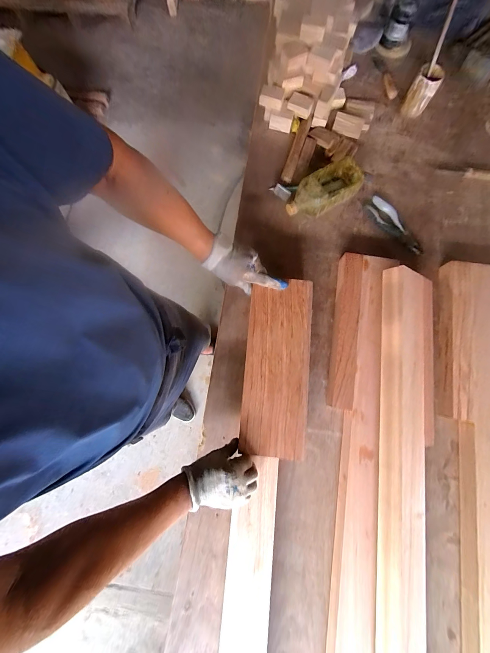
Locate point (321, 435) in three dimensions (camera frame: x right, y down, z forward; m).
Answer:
(0.181, 0.258, 0.592)

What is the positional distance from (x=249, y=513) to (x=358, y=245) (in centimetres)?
69.5

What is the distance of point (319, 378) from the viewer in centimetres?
61.8

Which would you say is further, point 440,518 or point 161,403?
point 440,518

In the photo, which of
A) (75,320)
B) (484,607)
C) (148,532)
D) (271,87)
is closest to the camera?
(75,320)

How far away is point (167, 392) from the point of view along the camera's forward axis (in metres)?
0.437

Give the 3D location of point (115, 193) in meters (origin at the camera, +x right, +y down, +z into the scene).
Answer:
(-0.187, -0.192, 0.361)

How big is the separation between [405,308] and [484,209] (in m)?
0.431

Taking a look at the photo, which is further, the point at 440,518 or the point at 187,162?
the point at 187,162

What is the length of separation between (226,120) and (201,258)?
5.543 ft

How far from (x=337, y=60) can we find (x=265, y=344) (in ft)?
2.591

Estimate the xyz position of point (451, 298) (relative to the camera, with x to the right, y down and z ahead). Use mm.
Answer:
(502, -68, 606)

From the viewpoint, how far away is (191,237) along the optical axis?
1.556ft

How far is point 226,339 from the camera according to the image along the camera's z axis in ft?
2.067

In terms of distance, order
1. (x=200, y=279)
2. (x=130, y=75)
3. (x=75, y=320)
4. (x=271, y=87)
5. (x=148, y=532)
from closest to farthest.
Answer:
1. (x=75, y=320)
2. (x=148, y=532)
3. (x=271, y=87)
4. (x=200, y=279)
5. (x=130, y=75)

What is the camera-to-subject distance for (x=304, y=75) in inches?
27.28

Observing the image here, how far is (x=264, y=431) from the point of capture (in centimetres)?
50.3

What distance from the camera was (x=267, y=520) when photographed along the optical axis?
0.516 m

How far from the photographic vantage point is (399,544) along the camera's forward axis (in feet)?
1.502

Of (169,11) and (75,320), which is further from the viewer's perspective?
(169,11)

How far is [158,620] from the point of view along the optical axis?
111.3 centimetres

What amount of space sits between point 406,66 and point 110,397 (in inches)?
49.75

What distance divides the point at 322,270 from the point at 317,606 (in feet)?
2.480
